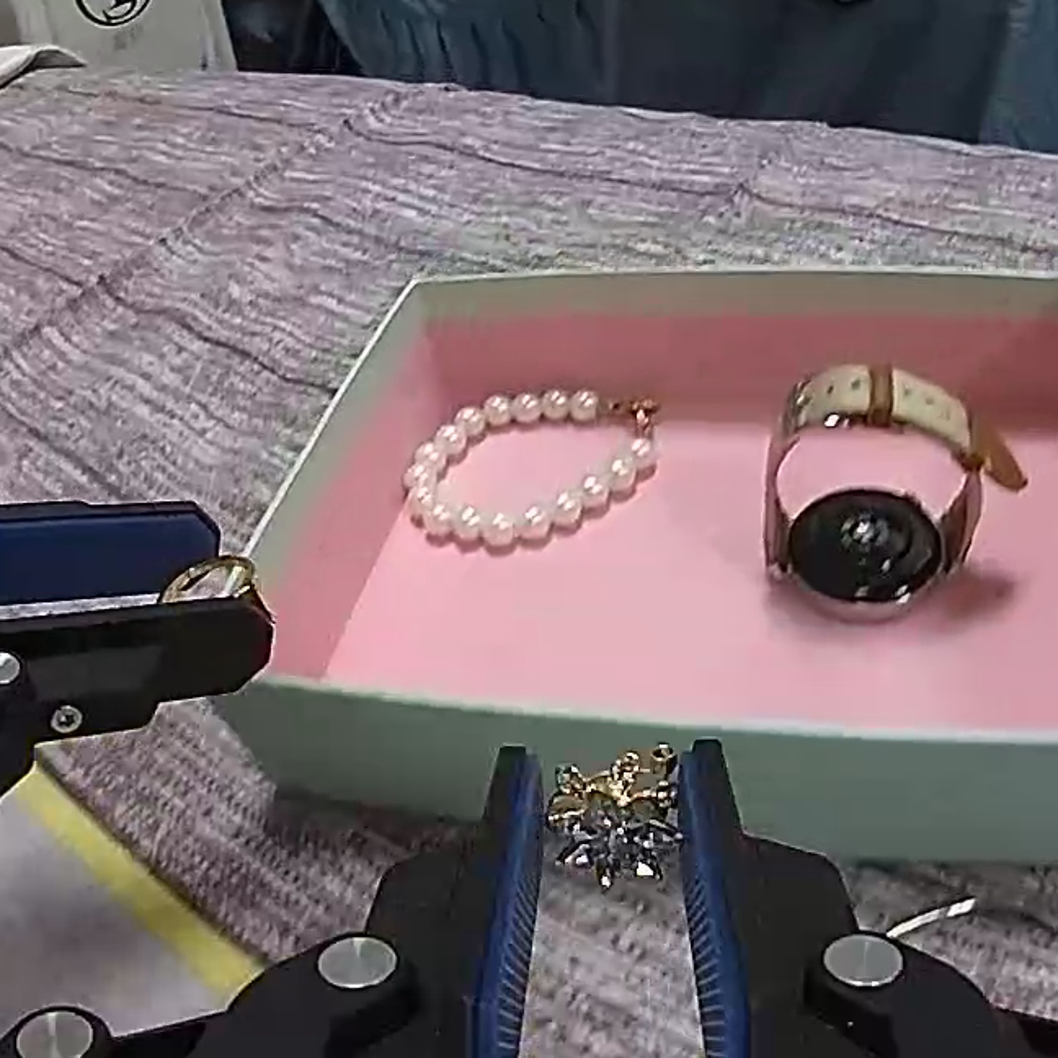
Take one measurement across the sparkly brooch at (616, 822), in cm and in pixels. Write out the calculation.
Real span ≈ 1.4 cm
Edges: (607, 768), (626, 876)
Span in pixels = √((626 − 607)² + (876 − 768)²) = 110 px
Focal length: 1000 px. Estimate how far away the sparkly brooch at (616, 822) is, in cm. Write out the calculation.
Distance = focal length × real span / span in pixels = 1000 × 1.4 / 110 = 12.7 cm
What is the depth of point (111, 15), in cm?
123.8
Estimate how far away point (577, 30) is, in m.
0.998
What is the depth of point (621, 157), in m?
0.444
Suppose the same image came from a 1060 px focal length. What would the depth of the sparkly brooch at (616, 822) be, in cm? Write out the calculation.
Distance = focal length × real span / span in pixels = 1060 × 1.4 / 110 = 13.5 cm
